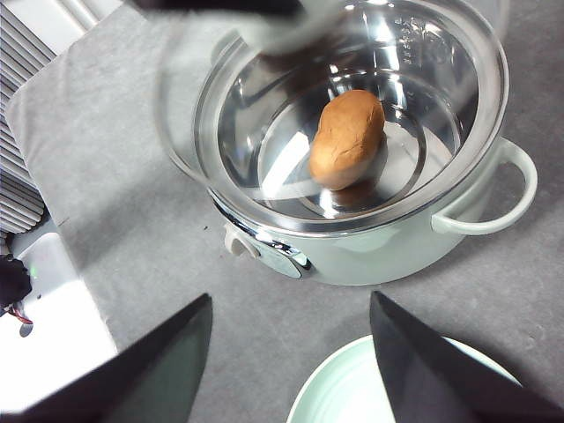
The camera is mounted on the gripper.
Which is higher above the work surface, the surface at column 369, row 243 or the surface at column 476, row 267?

The surface at column 369, row 243.

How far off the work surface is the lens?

Approx. 37.1 cm.

